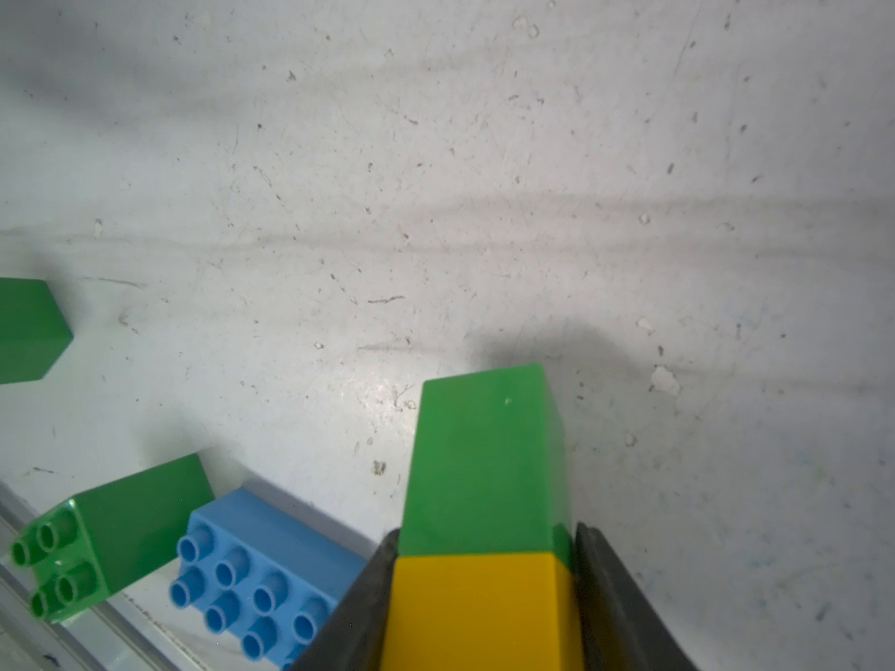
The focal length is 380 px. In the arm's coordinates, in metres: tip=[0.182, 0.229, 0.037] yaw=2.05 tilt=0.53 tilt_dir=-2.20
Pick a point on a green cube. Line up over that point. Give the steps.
Green cube: pixel (488, 487)
Going straight down, the gripper lands at: (496, 550)
Gap right in the image ≈ 0.003 m
Gap up in the image ≈ 0.020 m
Image right, in the arm's axes = (cos(yaw), sin(yaw)) = (cos(2.05), sin(2.05)) = (-0.461, 0.887)
Image up, in the arm's axes = (-sin(yaw), cos(yaw)) = (-0.887, -0.461)
Move = gap right × image right + gap up × image up = 0.003 × (-0.461, 0.887) + 0.020 × (-0.887, -0.461) = (-0.019, -0.007) m
Goal = tip + move = (0.182, 0.229) + (-0.019, -0.007) = (0.163, 0.222) m
Length of the move = √((-0.019)² + (-0.007)²) = 0.02025 m
Lined up to begin with (within 0.02 m)? 0.02025 ≥ 0.02, so no
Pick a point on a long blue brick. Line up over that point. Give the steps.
Long blue brick: pixel (268, 576)
Going straight down, the gripper lands at: (496, 550)
Gap right in the image ≈ -0.075 m
Gap up in the image ≈ -0.021 m
Image right, in the arm's axes = (cos(yaw), sin(yaw)) = (cos(2.05), sin(2.05)) = (-0.461, 0.887)
Image up, in the arm's axes = (-sin(yaw), cos(yaw)) = (-0.887, -0.461)
Move = gap right × image right + gap up × image up = -0.075 × (-0.461, 0.887) + (-0.021) × (-0.887, -0.461) = (0.053, -0.057) m
Goal = tip + move = (0.182, 0.229) + (0.053, -0.057) = (0.235, 0.172) m
Length of the move = √(0.053² + (-0.057)²) = 0.078 m
Lined up to begin with (within 0.02 m)? 0.078 ≥ 0.02, so no
